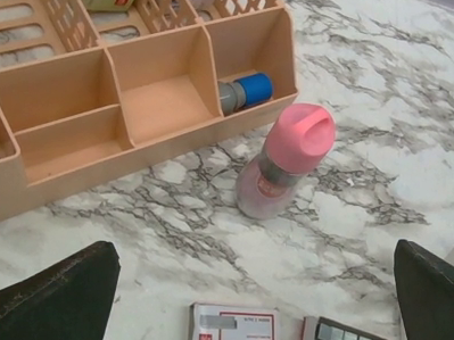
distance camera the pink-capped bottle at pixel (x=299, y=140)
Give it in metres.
0.323 metres, roughly.
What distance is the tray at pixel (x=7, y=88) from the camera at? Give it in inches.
13.0 inches from the camera.
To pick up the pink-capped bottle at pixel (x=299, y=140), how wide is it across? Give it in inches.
Somewhere near 1.4 inches.
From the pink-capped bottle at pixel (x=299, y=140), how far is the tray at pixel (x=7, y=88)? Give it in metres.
I'd say 0.200 metres.
